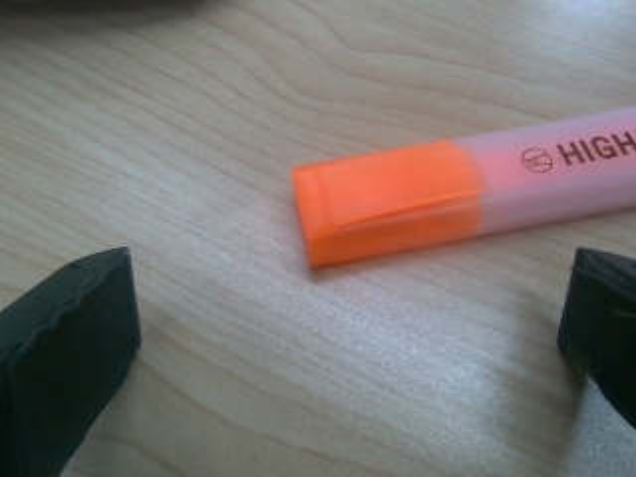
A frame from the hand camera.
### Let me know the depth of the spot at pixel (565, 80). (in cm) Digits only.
13.2

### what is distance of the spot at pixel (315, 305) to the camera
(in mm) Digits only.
99

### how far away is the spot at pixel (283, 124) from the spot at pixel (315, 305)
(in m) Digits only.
0.054

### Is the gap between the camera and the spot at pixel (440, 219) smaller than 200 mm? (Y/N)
Y

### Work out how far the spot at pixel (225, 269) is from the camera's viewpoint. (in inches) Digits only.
4.1

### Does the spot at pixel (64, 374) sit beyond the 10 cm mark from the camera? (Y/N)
N

